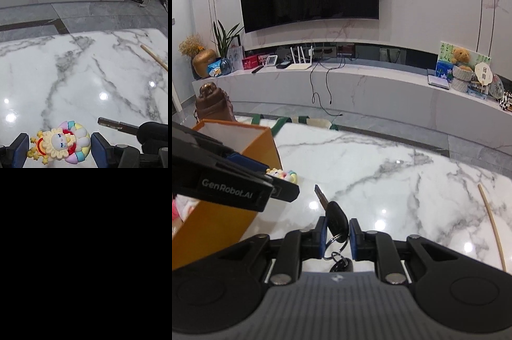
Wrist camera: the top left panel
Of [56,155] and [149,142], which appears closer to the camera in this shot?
[56,155]

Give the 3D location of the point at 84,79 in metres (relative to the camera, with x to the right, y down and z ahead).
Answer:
(0.000, -0.009, 0.384)

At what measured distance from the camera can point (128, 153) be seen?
0.099 meters

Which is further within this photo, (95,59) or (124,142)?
(95,59)

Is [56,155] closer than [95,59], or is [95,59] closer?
[56,155]

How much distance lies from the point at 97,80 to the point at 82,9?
3.511 ft

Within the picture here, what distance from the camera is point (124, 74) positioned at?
41.6cm

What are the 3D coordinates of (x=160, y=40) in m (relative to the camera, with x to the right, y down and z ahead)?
(0.213, -0.120, 0.539)

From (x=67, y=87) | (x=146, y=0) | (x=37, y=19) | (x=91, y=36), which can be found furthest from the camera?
(x=146, y=0)

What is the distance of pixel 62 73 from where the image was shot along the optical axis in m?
0.381

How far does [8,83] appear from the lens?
13.45 inches

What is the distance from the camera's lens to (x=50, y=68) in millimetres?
385

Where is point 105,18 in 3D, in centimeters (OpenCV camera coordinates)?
(14.7, -42.9, 132.3)

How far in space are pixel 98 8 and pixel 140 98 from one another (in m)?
1.152

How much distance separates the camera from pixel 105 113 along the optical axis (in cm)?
34.5

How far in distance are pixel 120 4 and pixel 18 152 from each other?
1579 millimetres

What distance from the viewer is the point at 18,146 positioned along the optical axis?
117 mm

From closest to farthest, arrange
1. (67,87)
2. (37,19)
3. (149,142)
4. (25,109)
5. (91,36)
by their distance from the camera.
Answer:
(149,142) → (25,109) → (67,87) → (91,36) → (37,19)

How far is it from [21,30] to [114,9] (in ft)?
2.372

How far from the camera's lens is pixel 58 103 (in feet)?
1.110

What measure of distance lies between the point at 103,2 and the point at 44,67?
125.7cm

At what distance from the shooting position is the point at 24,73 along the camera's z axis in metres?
0.361

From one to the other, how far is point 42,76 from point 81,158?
0.799ft
